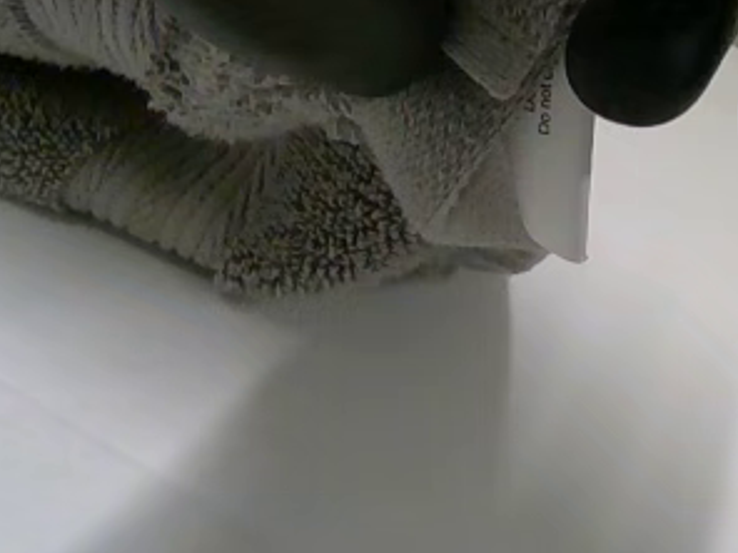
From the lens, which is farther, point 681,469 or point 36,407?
point 681,469

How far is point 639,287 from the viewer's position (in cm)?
28.7

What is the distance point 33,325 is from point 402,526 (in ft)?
0.27

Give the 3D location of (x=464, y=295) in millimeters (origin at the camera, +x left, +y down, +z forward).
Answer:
(-25, 5, 256)

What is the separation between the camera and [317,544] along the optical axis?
17.7 centimetres

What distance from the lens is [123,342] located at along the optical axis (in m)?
0.20

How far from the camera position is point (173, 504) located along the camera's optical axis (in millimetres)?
175

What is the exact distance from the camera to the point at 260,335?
0.22 metres

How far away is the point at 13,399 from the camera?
0.18 m

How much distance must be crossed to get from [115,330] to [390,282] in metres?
0.07

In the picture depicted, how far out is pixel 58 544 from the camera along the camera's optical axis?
0.534 feet

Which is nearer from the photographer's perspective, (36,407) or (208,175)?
(36,407)

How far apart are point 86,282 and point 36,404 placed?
0.125 feet

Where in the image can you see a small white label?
(559, 118)

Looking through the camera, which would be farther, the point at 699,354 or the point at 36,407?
the point at 699,354

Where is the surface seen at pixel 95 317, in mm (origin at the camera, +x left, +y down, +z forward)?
(54, 8, 209)

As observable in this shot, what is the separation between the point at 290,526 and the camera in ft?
0.58
